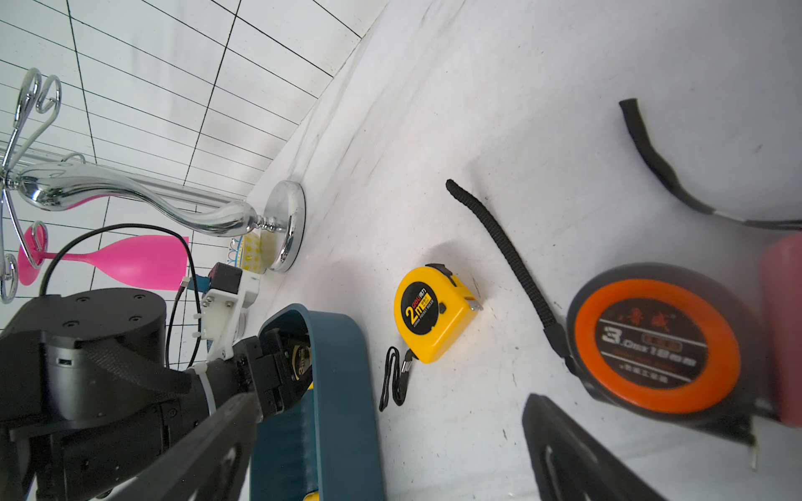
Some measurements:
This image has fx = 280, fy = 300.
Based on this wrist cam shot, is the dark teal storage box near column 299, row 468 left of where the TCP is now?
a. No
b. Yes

b.

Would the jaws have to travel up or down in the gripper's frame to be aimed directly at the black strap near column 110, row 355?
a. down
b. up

a.

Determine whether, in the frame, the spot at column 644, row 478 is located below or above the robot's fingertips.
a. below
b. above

a.

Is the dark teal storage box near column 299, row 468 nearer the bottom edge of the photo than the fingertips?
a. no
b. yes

b.

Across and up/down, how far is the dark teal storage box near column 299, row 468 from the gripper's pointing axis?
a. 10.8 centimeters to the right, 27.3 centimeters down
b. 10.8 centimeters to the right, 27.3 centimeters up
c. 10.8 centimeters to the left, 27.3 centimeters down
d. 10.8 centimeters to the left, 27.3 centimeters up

c.

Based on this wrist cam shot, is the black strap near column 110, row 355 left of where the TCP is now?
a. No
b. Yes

b.

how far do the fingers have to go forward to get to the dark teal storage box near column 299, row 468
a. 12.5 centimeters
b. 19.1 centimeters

a.

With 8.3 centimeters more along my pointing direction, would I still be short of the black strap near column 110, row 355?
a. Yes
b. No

b.

